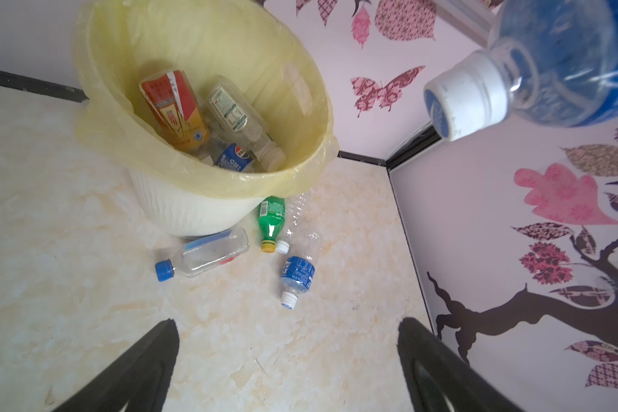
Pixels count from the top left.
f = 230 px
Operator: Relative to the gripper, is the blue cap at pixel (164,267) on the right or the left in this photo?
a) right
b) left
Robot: b
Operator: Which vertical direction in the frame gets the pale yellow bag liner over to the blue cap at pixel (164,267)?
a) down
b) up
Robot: a
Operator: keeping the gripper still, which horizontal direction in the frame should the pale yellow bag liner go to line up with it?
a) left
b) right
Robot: b
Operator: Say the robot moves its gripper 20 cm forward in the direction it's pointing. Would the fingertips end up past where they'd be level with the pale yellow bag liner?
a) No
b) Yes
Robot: a
